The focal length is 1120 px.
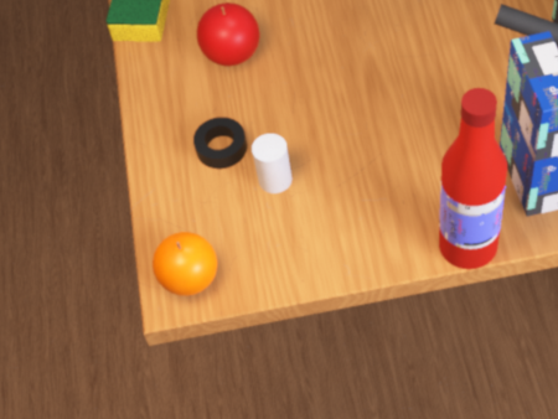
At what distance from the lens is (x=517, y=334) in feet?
6.755

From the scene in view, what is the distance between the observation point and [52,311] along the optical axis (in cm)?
219.0

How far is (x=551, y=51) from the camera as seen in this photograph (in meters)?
1.038

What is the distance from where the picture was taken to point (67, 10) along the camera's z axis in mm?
2635

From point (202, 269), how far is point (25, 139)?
4.703ft

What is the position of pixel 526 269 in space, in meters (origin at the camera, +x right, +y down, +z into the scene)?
(0.253, 0.062, 1.136)

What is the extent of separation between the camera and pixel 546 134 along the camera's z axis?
3.381ft

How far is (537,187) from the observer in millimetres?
1103

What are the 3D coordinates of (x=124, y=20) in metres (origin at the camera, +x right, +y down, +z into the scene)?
(-0.179, -0.219, 1.307)

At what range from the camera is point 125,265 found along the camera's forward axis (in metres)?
2.231

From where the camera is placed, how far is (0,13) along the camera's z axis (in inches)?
104.42

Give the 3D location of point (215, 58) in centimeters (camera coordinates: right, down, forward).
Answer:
(-7.2, -17.0, 126.7)

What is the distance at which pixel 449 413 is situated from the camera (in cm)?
198.7
